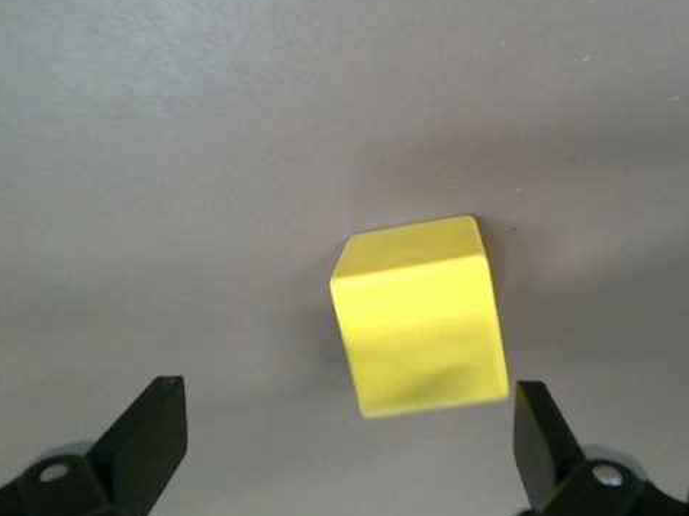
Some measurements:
Q1. From this photo, how wide is the cube located at (419, 318) in millimetres? Return JSON.
A1. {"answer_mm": 49}

Q2. Report the depth value at the cube located at (419, 318). (Unit: millimetres) Return JSON.
A2. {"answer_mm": 173}

